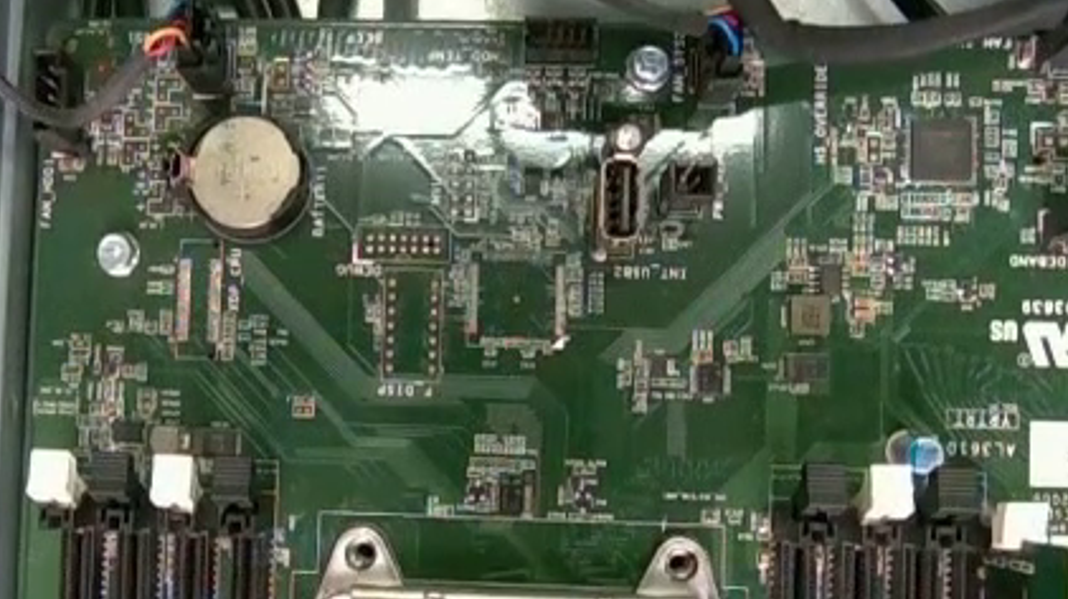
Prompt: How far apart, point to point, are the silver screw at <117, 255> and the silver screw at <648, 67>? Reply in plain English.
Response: It's about 10.0 centimeters.

